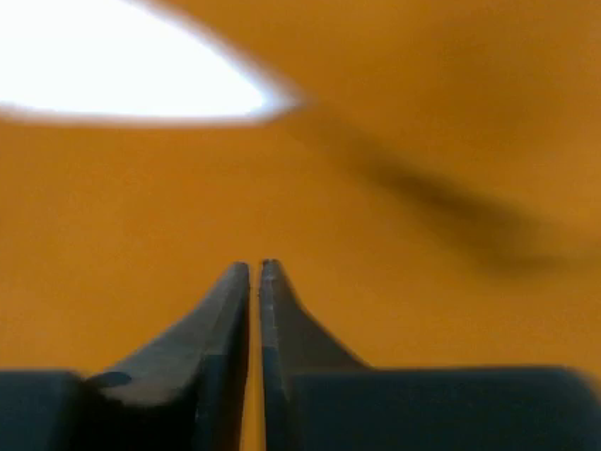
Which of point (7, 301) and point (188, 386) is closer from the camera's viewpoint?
point (188, 386)

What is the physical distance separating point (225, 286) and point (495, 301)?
0.162 metres

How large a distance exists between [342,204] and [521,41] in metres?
0.107

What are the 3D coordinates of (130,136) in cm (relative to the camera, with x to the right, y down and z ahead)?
(-9.1, -4.8, 29.5)

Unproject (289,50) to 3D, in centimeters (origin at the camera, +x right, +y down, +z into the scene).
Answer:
(-0.6, -8.7, 27.3)

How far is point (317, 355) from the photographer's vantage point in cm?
8.4

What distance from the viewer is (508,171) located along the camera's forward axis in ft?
0.809

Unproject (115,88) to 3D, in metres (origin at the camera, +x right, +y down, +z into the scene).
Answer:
(-0.102, -0.076, 0.301)

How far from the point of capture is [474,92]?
251 mm

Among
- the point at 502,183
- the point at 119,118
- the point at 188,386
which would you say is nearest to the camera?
the point at 188,386

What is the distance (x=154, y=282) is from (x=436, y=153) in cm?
15.3

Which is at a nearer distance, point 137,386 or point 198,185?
point 137,386

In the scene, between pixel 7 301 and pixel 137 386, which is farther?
pixel 7 301

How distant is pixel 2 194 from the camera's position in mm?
314

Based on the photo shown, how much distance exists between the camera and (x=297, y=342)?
90 millimetres

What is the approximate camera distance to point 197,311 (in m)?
0.106

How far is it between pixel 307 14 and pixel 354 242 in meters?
0.114

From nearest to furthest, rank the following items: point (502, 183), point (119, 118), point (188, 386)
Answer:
point (188, 386), point (502, 183), point (119, 118)

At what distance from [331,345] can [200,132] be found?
8.39 inches

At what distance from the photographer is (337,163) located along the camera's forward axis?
26.5cm

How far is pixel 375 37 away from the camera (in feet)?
0.860

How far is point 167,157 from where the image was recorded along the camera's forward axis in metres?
0.288

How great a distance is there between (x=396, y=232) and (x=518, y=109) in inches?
2.97
